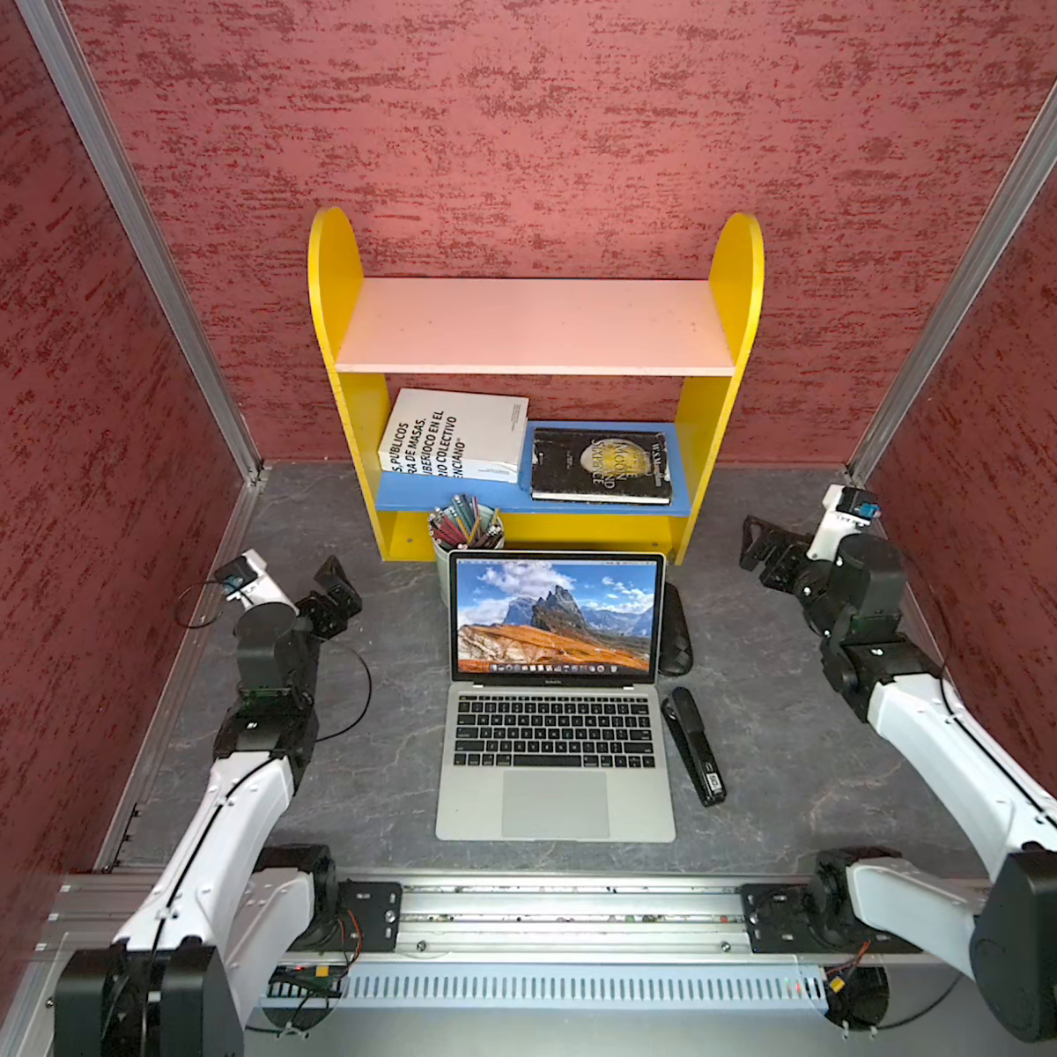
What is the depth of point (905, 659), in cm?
60.4
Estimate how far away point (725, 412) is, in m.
0.827
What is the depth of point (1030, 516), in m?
0.857
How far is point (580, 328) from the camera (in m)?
0.844
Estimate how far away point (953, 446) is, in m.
1.011
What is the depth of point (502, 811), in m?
0.824
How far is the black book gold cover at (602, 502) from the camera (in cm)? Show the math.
True span ≈ 20.9 cm
Edge pixels: (534, 503), (671, 502)
Span in the image = √((671 − 534)² + (503 − 502)²) = 137 px
Focal length ≈ 640 px
Distance = focal length × true span ÷ span in the image = 640 × 20.9 ÷ 137 = 97.6 cm
